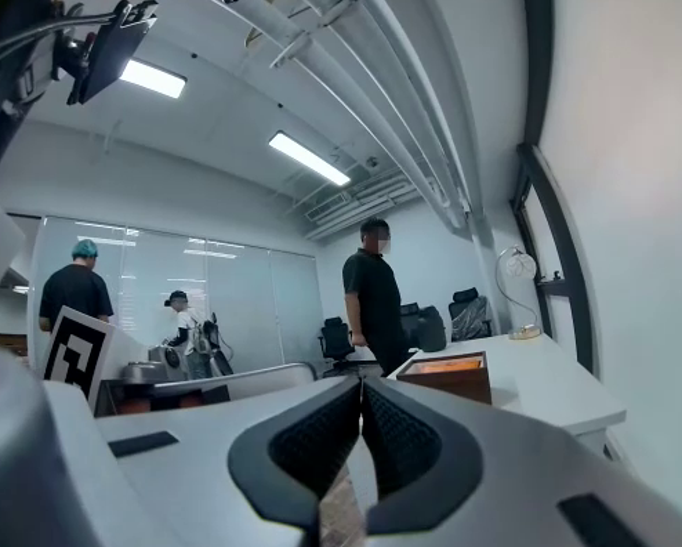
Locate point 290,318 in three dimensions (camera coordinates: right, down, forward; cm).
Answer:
(-90.2, 79.3, 363.6)

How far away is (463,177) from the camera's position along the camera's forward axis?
1.66 m

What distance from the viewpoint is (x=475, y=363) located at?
0.39 meters

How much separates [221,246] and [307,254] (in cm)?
175.9

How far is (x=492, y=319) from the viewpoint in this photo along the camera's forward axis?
2.18 m

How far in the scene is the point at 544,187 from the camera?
792 mm

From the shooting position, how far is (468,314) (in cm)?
228.5

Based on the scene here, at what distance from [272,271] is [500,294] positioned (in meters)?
3.52

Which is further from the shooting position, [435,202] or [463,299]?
[463,299]

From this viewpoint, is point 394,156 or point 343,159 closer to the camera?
point 394,156

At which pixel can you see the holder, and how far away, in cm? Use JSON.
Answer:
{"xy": [446, 377], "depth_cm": 37.6}

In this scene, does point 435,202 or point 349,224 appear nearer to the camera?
point 435,202

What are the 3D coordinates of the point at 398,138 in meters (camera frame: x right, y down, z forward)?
(0.360, -0.892, 1.196)

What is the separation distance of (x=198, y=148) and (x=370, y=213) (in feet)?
9.62

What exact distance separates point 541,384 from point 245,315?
10.950ft

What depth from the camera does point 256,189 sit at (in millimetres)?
3678

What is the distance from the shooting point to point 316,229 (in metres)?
4.11

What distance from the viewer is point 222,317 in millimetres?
2763
